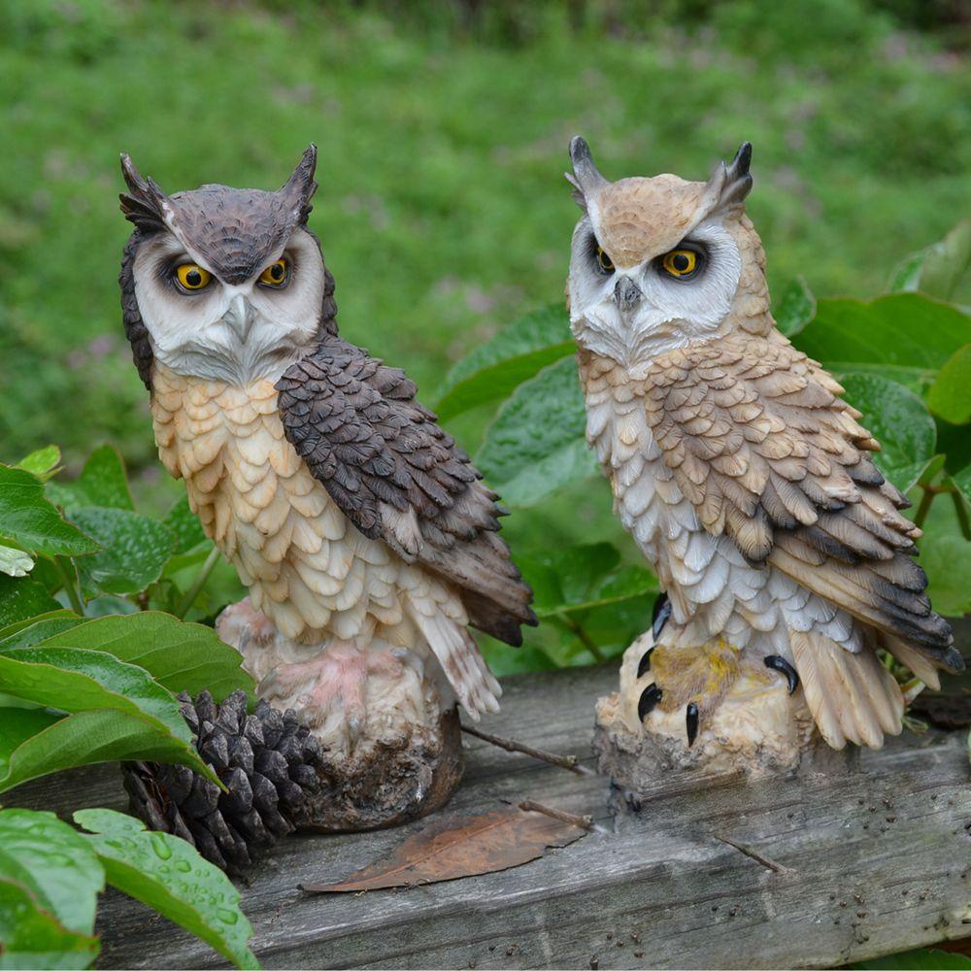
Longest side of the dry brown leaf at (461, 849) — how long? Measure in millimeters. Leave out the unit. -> 81
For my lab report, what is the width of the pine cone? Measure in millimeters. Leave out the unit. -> 49
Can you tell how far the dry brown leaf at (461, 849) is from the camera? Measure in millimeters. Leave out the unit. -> 540
